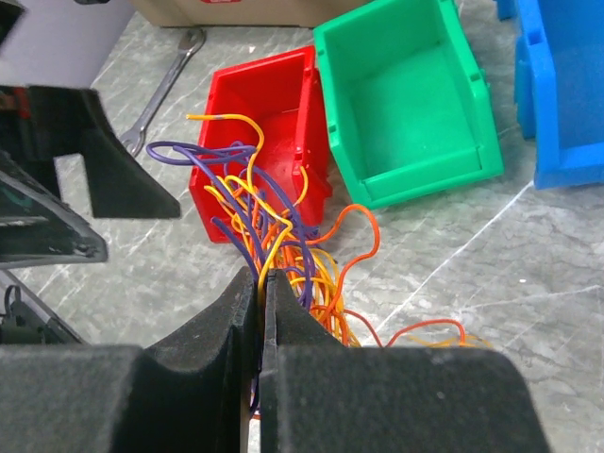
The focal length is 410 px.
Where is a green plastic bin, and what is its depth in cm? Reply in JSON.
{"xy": [399, 104], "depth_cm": 41.3}
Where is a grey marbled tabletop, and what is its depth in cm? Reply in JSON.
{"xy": [531, 283], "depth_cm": 30.6}
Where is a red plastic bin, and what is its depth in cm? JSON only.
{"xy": [272, 104], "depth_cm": 46.5}
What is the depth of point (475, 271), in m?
0.328
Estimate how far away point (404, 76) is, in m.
0.420
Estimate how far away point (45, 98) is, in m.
0.283
